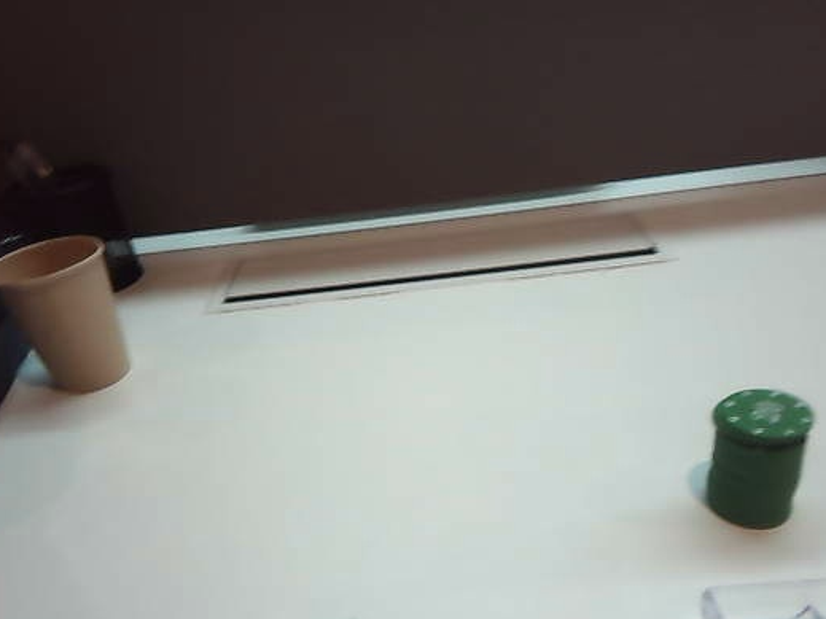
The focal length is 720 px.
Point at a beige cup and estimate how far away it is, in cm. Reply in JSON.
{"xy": [53, 285], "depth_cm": 46.1}
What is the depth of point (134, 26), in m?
0.60
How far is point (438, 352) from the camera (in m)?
0.51
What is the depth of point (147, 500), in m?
0.41
